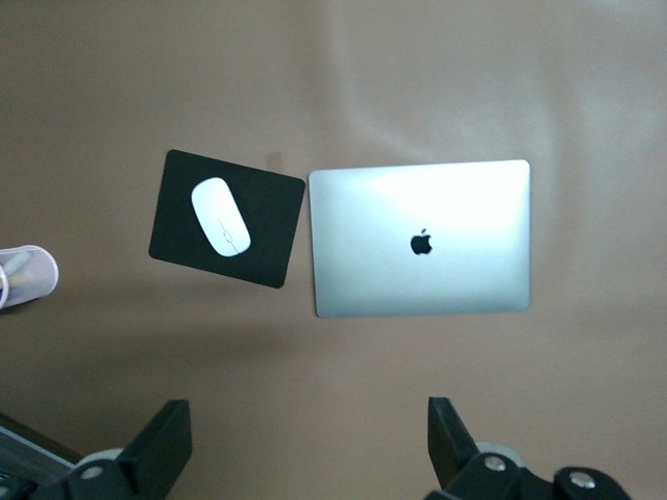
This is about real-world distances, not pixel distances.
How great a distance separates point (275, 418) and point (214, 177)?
1.218 ft

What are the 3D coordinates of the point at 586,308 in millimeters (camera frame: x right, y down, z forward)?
(356, 78, 572)

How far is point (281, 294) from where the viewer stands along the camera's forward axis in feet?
1.945

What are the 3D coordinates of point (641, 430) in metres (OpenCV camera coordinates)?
(0.446, 0.258, 0.586)

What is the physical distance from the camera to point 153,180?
58.4cm

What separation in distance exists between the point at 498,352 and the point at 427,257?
0.176 meters

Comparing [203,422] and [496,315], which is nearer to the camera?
[496,315]

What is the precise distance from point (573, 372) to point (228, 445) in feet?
1.734

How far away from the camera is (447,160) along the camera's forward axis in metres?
0.561

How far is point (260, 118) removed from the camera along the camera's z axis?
1.861ft

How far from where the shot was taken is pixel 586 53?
0.535m

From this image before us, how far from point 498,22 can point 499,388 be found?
51.2 cm

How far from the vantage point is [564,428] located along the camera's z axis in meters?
0.592

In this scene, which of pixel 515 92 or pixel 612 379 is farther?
pixel 612 379

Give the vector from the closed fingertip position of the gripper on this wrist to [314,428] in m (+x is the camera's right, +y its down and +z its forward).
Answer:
(-0.024, 0.203, 0.448)

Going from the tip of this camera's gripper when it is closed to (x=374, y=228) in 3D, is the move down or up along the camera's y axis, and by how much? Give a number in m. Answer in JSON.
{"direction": "up", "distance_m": 0.099}

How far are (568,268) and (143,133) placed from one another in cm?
63.6

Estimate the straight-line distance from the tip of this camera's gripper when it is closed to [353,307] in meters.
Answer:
0.421

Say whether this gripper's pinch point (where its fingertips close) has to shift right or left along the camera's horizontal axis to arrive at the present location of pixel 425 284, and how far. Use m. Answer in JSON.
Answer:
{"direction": "right", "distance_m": 0.137}

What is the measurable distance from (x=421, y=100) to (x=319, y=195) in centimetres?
19.1

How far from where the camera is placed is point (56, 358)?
0.623 meters

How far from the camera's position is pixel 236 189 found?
57.8cm

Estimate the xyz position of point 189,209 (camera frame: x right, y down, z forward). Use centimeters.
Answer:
(-21.4, -6.5, 58.5)

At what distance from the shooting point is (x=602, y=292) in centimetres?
56.8

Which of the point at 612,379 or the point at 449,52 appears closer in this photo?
the point at 449,52
